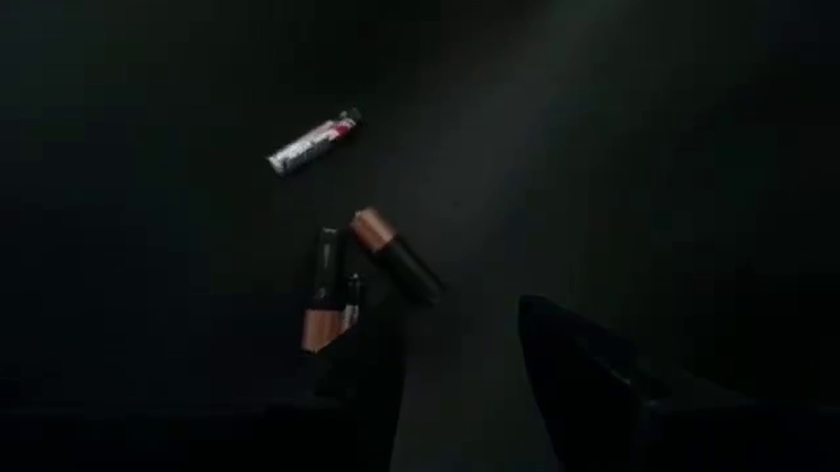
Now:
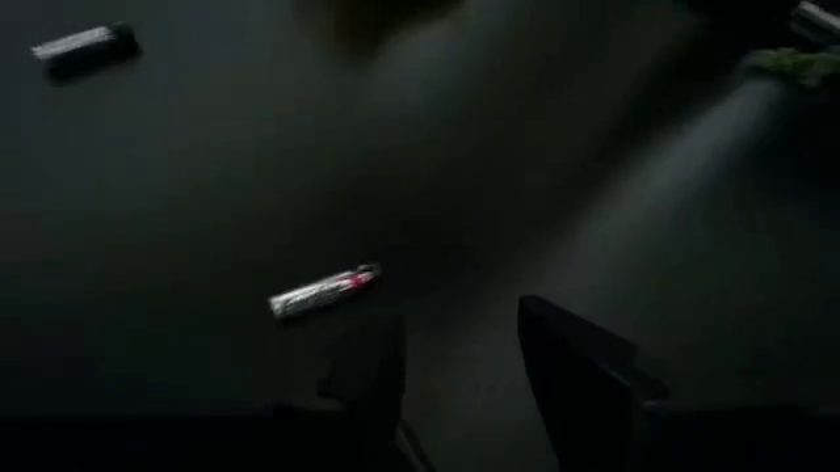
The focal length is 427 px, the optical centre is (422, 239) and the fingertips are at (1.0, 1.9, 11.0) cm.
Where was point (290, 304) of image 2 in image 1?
[289, 161]
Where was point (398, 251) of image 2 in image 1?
[375, 89]
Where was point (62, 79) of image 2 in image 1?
out of view
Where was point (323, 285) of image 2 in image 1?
[314, 136]
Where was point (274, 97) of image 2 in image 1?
out of view
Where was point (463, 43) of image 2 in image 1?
out of view
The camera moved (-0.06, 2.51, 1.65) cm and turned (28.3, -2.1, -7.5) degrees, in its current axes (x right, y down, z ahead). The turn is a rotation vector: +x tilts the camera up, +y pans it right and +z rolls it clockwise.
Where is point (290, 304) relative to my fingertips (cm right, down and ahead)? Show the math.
In image 1: (289, 161)
Lens distortion: small
Without the rotation = (289, 161) rotated by (-28.3, 2.1, 7.5) degrees = (301, 360)
Shift in y = 360 - 304 = 56 px
Pixels from centre = 360 - 239 = 121 px
Depth = (focal length * move down - pixels from centre * move ahead) / shift = (427 * 2.51 - 121 * 1.65) / 56 = (1071.77 - 199.65) / 56 = 872.12 / 56 = 15.6 cm
Right of the camera = (x - centre x) * depth / focal length = (290 - 422) * 15.6 / 427 = -4.8 cm
Down from the camera = (y - centre y) * depth / focal length = (304 - 239) * 15.6 / 427 = 2.4 cm
From the fingertips = (right, down, depth) - fingertips = (-4.8, 2.4, 15.6) - (1.0, 1.9, 11.0) = (-5.8, 0.5, 4.6) cm
Between the fingers? no
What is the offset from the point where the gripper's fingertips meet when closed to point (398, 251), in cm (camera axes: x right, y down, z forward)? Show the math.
In image 1: (375, 89)
Lens distortion: small
Without the rotation = (375, 89) rotated by (-28.3, 2.1, 7.5) degrees = (398, 302)
Shift in y = 302 - 251 = 51 px
Pixels from centre = 302 - 239 = 63 px
Depth = (focal length * move down - pixels from centre * move ahead) / shift = (427 * 2.51 - 63 * 1.65) / 51 = (1071.77 - 103.95) / 51 = 967.82 / 51 = 19.0 cm
Right of the camera = (x - centre x) * depth / focal length = (398 - 422) * 19.0 / 427 = -1.1 cm
Down from the camera = (y - centre y) * depth / focal length = (251 - 239) * 19.0 / 427 = 0.5 cm
From the fingertips = (right, down, depth) - fingertips = (-1.1, 0.5, 19.0) - (1.0, 1.9, 11.0) = (-2.1, -1.4, 8.0) cm
Between the fingers? no
